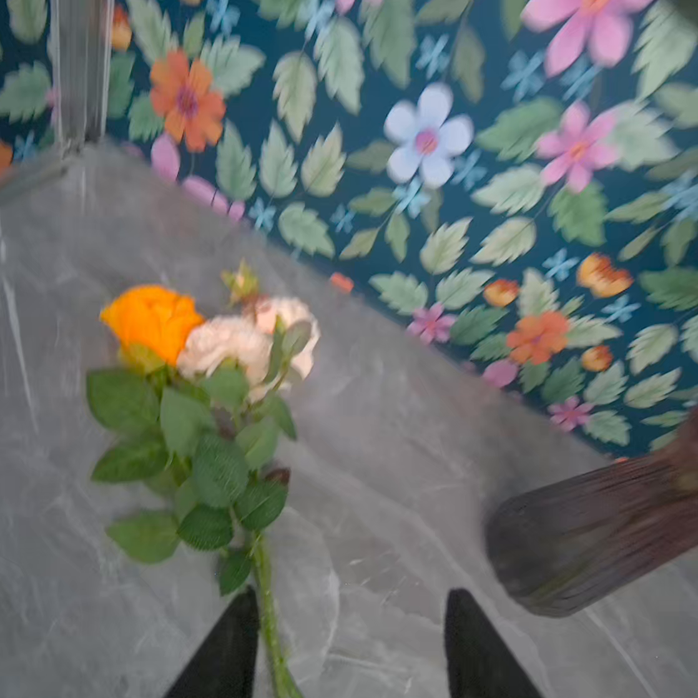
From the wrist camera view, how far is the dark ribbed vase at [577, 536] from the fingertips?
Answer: ~31.4 cm
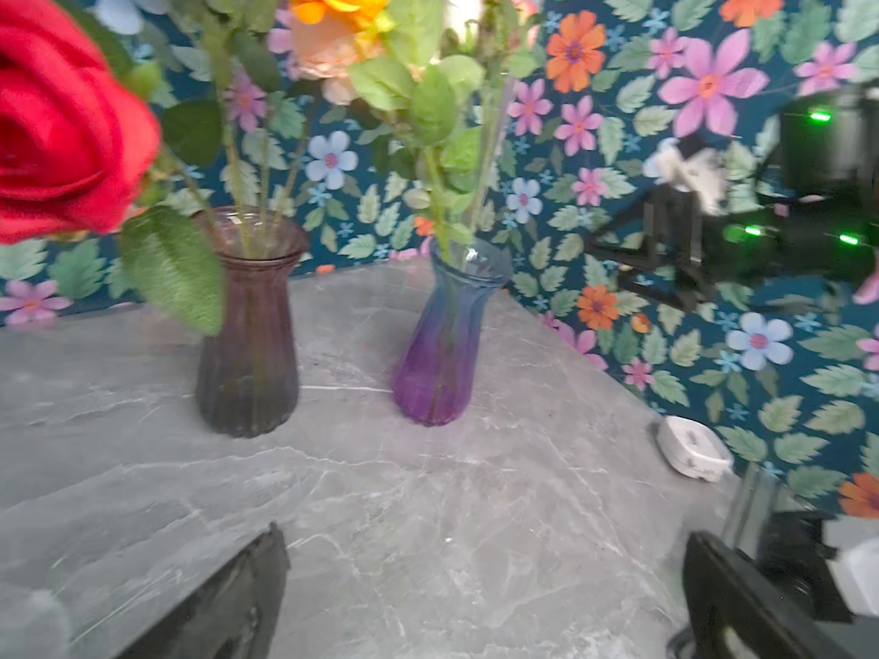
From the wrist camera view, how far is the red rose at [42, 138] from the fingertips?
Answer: ~15.4 cm
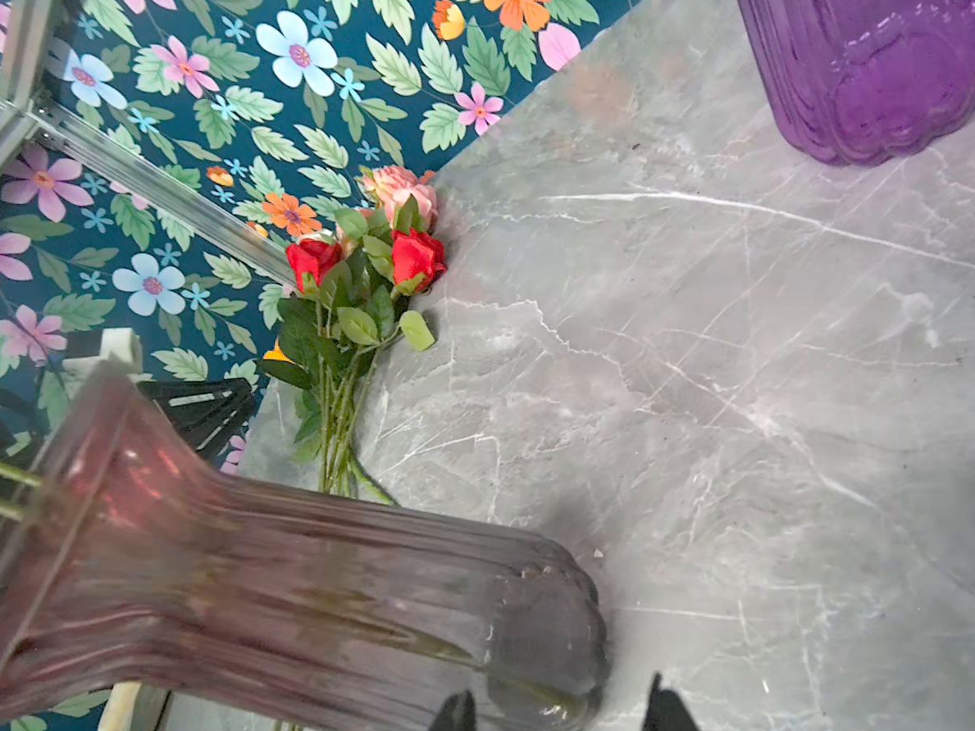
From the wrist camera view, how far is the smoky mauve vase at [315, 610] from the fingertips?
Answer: ~11.7 cm
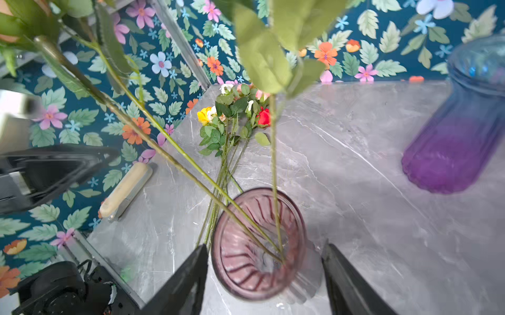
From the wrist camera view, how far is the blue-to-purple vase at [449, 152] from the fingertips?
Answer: ~33.8 cm
